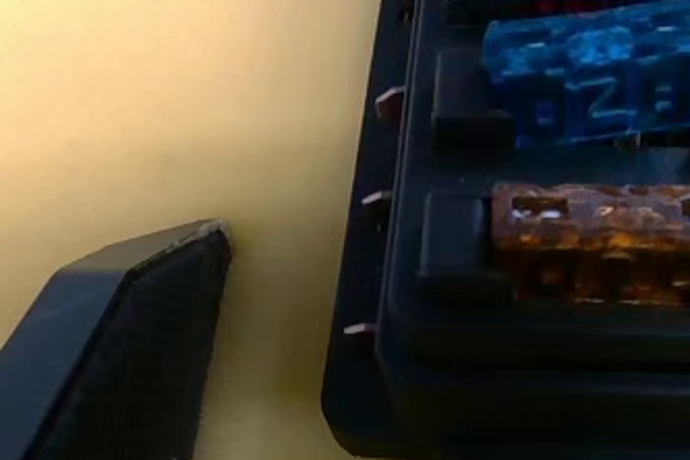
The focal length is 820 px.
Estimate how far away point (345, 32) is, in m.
0.118
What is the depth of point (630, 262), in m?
0.064
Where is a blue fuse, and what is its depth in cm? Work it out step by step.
Pixel: (622, 71)
Opposite edges: (598, 13), (614, 136)
Size in pixels = sqrt((614 - 598)**2 + (136 - 13)**2) = 124 px
True size ~ 1.2 cm
Depth = focal length * true size / size in pixels = 820 * 1.2 / 124 = 7.9 cm
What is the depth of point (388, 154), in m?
0.096
